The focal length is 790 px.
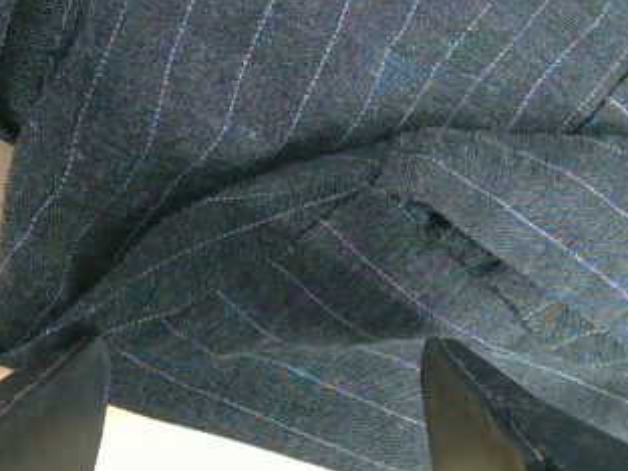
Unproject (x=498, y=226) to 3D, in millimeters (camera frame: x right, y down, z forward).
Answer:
(35, -2, 153)

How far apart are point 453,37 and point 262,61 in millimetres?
37

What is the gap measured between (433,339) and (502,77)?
5.2 centimetres

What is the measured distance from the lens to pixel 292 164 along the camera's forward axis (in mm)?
142

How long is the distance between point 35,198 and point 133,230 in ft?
0.060

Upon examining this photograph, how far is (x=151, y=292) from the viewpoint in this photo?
0.451 ft

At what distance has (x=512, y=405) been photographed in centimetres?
10.5

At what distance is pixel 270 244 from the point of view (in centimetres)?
14.4

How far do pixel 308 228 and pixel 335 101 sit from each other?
0.076 ft

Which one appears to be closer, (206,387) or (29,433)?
(29,433)

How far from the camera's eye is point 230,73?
0.431ft

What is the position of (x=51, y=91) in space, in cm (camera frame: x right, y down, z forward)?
(-4.1, -2.2, 12.2)

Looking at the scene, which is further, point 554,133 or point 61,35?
point 554,133

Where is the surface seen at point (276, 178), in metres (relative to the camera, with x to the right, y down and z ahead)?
(-0.007, -0.010, 0.139)

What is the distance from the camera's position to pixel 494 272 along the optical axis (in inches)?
6.19

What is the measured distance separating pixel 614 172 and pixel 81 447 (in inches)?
4.61

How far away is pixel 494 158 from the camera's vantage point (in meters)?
0.154

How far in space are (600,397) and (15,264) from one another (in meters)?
0.130

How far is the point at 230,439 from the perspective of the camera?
15.5 centimetres

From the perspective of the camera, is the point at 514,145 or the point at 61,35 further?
the point at 514,145

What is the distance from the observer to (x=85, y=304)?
0.133 m
